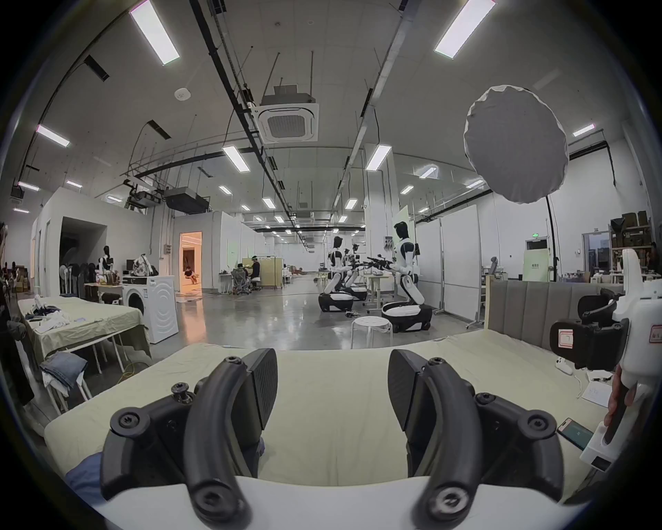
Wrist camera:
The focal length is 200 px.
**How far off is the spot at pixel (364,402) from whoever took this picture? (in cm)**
Around 55.1 cm.

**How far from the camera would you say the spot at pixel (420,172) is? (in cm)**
Around 725.0 cm.

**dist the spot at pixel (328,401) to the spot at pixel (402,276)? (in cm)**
Around 236.0 cm.

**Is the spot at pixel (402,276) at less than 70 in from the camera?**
Nope.

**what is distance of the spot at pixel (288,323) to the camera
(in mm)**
Around 3347 mm.

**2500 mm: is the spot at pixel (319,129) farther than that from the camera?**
Yep.

